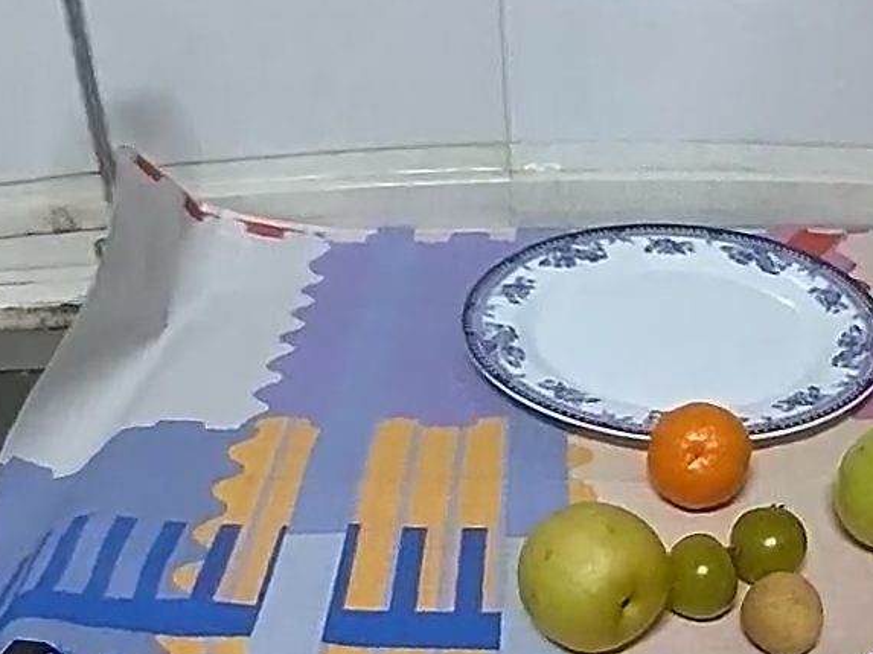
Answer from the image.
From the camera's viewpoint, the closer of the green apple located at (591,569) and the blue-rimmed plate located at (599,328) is the green apple.
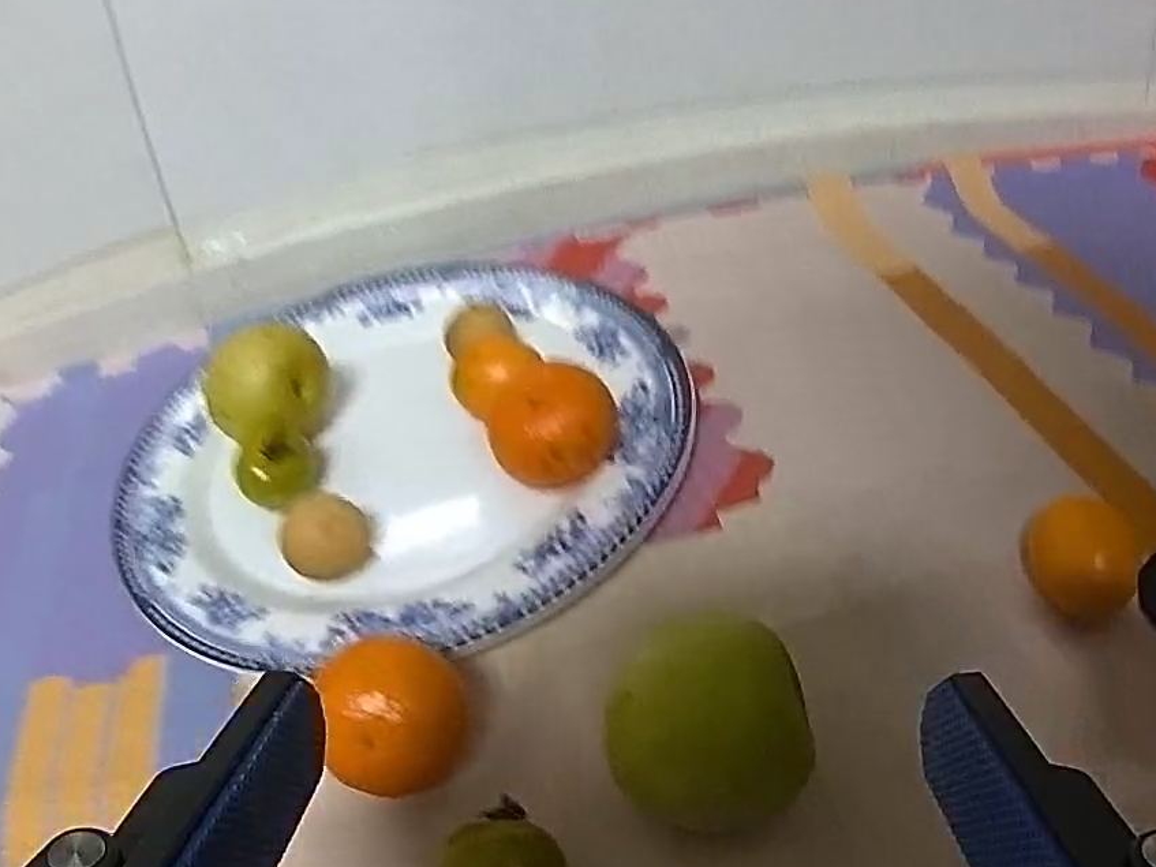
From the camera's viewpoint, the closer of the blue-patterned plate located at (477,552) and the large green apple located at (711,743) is the large green apple.
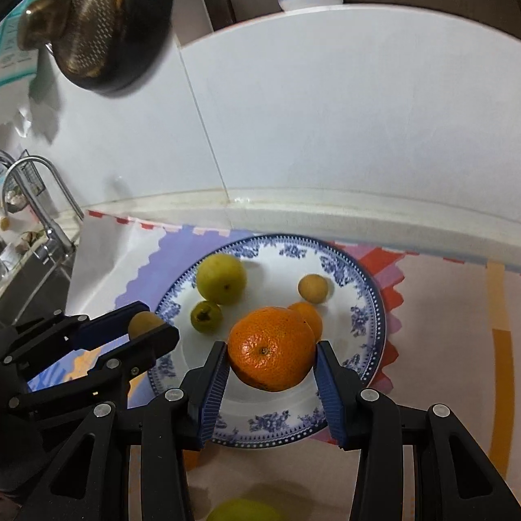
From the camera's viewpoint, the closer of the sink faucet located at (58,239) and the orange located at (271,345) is the orange.
